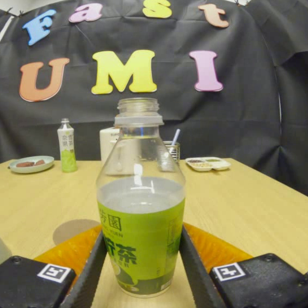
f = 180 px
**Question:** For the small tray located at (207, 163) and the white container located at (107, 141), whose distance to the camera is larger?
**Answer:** The small tray is more distant.

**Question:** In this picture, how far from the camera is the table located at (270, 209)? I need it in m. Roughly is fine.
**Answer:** Somewhere near 0.28 meters.

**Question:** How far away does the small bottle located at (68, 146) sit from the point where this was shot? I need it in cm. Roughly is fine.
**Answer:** It's about 56 centimeters away.

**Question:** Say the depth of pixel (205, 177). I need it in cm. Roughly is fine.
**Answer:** The depth is 51 centimeters.

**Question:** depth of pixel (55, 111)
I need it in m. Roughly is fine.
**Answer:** It's about 0.76 meters away.

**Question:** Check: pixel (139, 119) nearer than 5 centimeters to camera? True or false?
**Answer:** False

